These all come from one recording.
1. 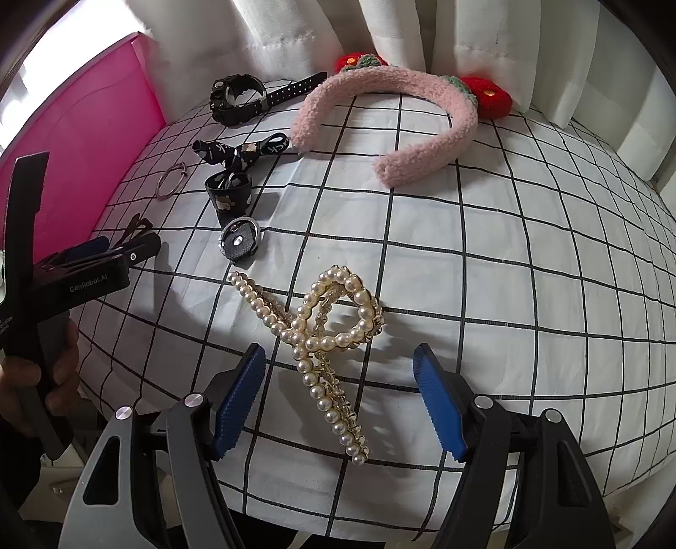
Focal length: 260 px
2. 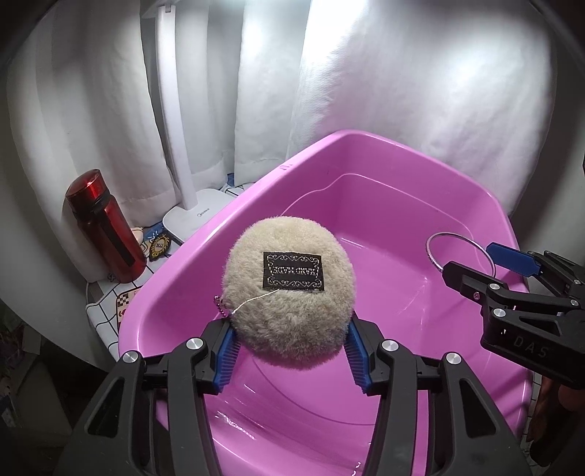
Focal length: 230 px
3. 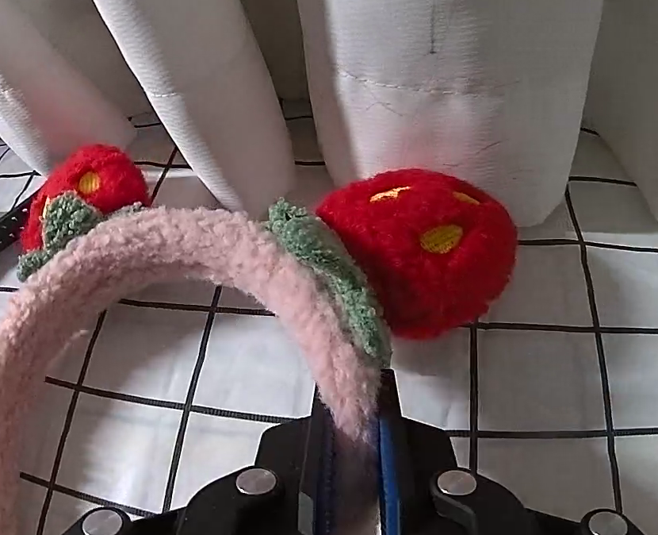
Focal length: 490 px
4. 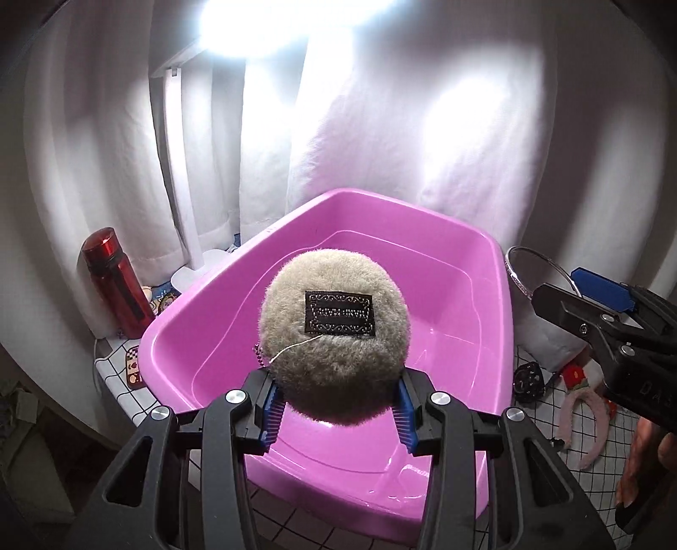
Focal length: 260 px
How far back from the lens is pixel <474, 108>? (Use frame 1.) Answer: Maybe 6.0 inches.
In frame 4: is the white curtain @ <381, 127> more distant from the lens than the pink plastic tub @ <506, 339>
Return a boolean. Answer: true
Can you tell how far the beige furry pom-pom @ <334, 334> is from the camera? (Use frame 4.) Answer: The beige furry pom-pom @ <334, 334> sits about 3.3 inches away.
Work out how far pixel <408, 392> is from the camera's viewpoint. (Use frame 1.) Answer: 4.5 inches.
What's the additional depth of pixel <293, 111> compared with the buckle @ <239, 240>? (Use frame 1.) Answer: Approximately 2.6 inches.
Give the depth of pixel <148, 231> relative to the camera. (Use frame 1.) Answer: It's about 7.3 inches away.
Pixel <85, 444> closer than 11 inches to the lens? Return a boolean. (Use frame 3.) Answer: true
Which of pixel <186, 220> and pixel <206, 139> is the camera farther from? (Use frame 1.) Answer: Pixel <206, 139> is further away.
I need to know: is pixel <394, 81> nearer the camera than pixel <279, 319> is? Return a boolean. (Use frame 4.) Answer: false
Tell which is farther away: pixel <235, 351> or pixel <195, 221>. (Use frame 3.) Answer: Pixel <235, 351> is further away.
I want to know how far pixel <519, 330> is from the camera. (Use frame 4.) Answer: 15.2 inches, roughly.
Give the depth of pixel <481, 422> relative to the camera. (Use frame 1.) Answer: Its depth is about 2.4 inches.
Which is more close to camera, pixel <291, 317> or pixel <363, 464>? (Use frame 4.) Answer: pixel <291, 317>
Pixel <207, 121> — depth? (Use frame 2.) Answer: Approximately 13.7 inches.
